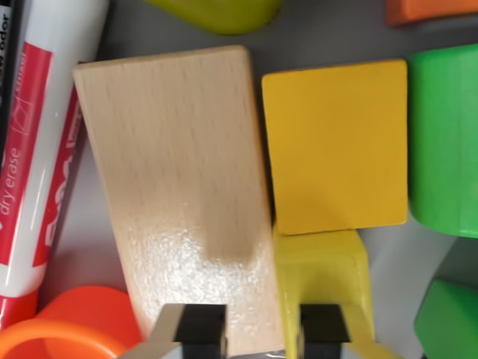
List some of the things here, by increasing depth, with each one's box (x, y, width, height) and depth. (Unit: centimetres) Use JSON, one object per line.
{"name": "yellow wooden block", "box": [263, 60, 144, 174], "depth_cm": 10.4}
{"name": "natural wooden block", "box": [75, 46, 208, 309], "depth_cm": 11.5}

